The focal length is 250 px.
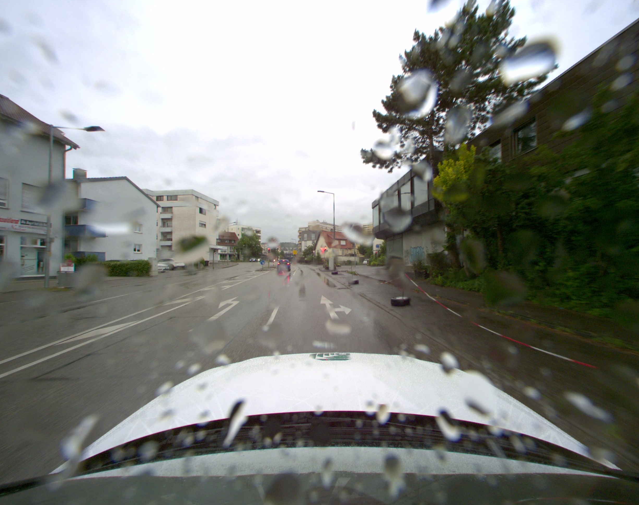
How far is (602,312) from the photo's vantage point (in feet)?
17.9

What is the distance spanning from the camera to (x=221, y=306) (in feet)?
26.6

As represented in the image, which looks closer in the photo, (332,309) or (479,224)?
(332,309)

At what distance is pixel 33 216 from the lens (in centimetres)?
1649

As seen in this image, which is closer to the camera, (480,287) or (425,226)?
(480,287)

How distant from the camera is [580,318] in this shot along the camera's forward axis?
519cm

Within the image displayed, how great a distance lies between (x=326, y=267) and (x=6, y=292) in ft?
88.1

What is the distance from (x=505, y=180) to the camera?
7.51m

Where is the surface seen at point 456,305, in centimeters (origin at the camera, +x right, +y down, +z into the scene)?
(401, 154, 727)

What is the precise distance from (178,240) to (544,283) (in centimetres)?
5724

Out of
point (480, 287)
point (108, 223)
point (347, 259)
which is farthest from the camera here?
point (347, 259)

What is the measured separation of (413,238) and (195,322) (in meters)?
18.2

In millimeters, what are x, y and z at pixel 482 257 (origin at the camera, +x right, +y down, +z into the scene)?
(6558, 187, 9988)

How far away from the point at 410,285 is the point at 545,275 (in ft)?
16.5

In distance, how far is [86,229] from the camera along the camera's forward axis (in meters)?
26.1

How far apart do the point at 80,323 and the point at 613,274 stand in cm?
1272

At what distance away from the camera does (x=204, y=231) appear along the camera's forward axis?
55.4m

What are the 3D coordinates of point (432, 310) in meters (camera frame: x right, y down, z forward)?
(3.01, 1.52, 6.60)

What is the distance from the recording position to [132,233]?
108 feet

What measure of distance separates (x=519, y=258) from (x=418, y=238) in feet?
40.2

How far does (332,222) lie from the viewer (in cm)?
3021

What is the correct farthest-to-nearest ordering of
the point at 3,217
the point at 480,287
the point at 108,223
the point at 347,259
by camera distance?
the point at 347,259
the point at 108,223
the point at 3,217
the point at 480,287
